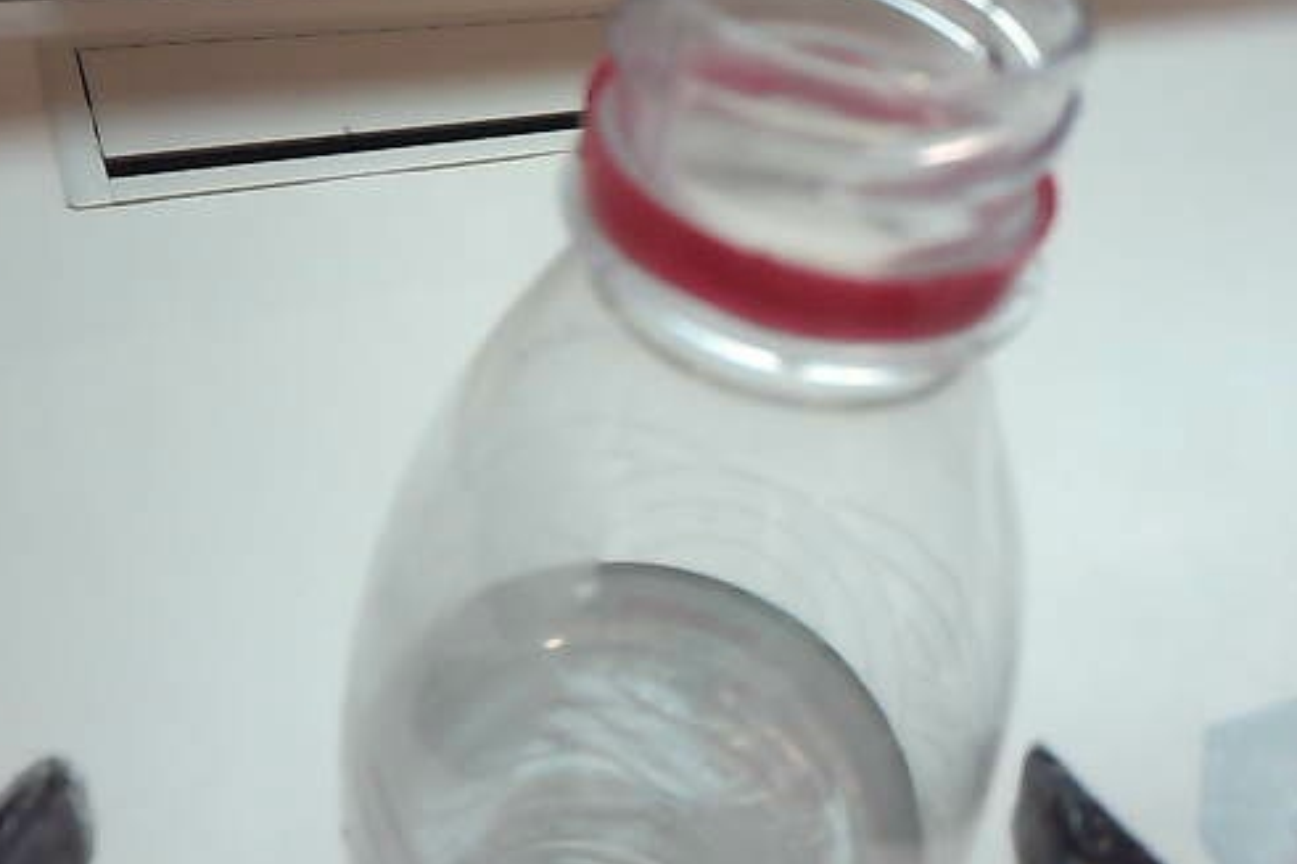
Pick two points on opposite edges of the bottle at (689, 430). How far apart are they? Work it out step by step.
True size ≈ 17.3 cm
Opposite edges: (451, 402), (1005, 468)
Apparent size = √((1005 − 451)² + (468 − 402)²) = 558 px
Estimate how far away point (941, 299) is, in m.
0.441
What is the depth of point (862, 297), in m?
0.435
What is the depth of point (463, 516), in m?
0.329
